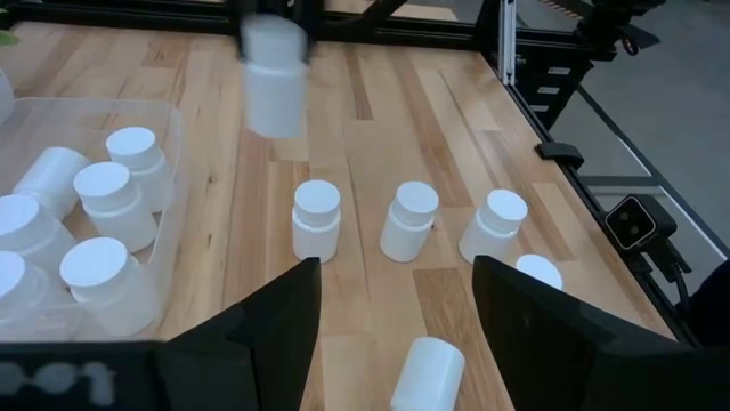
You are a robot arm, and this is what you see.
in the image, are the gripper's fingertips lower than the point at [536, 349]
No.

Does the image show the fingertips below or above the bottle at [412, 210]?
Below.

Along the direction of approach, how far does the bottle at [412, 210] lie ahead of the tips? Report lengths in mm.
Approx. 181 millimetres.

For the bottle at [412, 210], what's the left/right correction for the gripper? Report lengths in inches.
1.0 inches right.

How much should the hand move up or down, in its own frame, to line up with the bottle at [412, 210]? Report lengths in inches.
1.8 inches down.

